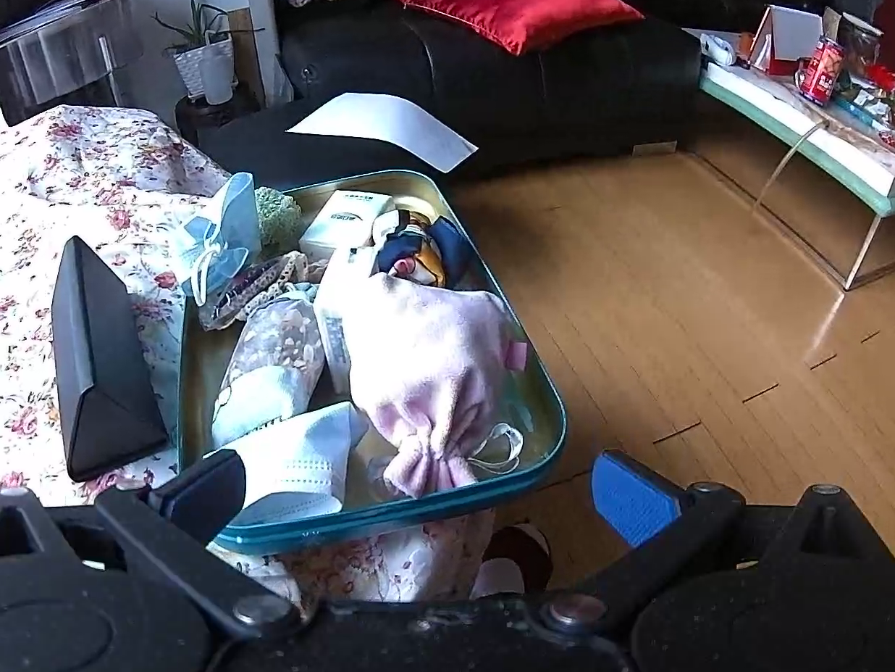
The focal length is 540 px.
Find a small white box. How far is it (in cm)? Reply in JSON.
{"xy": [345, 222], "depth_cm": 39.9}
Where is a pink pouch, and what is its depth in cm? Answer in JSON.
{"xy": [433, 367], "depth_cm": 23.3}
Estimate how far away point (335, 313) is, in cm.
27.2
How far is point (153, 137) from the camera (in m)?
0.610
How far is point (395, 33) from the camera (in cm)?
97.6
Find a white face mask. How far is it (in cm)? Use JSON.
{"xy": [301, 459], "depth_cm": 22.0}
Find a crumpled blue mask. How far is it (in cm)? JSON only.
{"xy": [221, 240], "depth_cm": 31.1}
